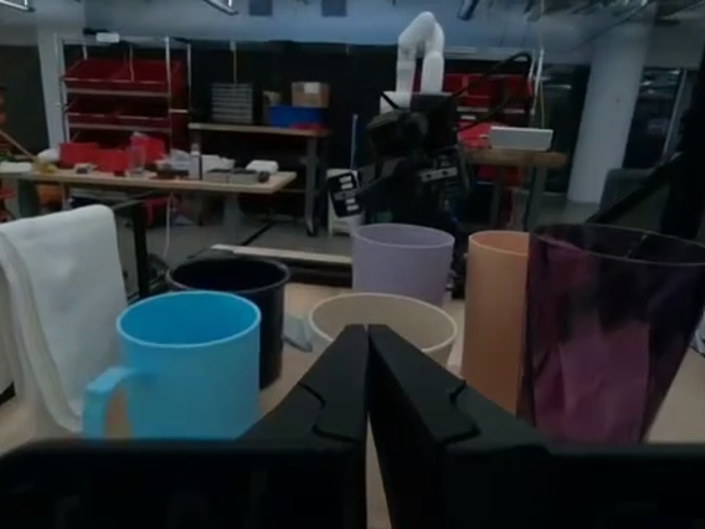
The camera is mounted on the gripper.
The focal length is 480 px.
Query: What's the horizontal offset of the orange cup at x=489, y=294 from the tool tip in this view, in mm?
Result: Right by 108 millimeters
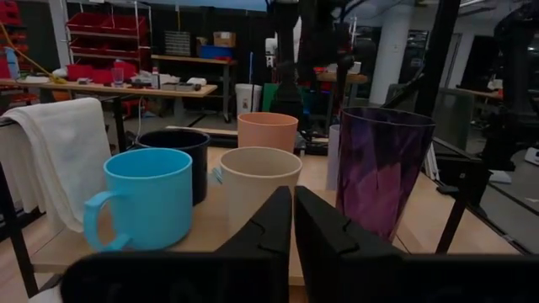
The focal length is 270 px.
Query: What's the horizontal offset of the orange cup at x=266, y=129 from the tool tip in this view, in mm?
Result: Left by 16 millimeters
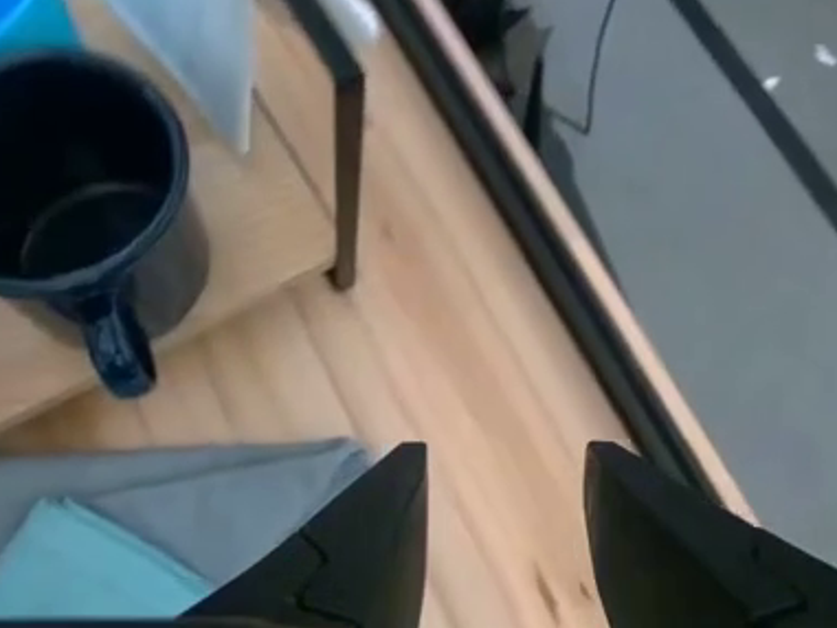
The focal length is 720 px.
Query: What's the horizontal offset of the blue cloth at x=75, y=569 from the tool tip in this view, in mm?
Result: Left by 180 millimeters
